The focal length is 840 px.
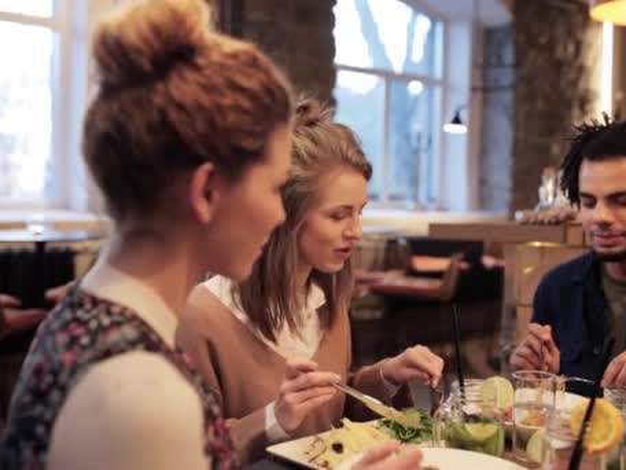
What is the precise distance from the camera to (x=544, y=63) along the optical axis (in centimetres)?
829

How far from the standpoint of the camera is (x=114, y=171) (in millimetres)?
876

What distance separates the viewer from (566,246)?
3111mm

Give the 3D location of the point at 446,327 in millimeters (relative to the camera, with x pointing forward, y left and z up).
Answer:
(7438, -1188, -823)

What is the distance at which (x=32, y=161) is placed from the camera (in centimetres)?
541

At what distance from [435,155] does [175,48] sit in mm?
7463

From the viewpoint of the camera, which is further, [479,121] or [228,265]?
[479,121]

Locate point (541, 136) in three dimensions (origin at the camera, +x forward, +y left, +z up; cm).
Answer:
(833, -227, 98)

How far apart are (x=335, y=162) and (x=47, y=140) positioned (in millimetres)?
4041

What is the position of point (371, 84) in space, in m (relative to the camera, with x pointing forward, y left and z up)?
(7.40, -0.52, 1.33)

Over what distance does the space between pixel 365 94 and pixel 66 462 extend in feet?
22.3

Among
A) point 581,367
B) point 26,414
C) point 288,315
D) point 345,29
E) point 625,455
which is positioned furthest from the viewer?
point 345,29

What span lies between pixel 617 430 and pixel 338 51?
6.17 m

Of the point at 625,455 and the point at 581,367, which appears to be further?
the point at 581,367

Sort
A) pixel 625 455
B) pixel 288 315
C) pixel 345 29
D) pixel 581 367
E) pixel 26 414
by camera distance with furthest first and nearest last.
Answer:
pixel 345 29, pixel 581 367, pixel 288 315, pixel 625 455, pixel 26 414

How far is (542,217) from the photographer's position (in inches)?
120

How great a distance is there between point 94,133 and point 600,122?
5.98 feet

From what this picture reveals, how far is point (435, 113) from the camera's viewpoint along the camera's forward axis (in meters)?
8.16

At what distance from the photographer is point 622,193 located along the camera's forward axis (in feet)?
7.06

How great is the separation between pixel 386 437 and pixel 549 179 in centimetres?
258

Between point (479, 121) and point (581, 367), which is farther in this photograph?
point (479, 121)

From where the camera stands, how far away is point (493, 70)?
8122 mm

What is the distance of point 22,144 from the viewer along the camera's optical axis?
17.6 feet
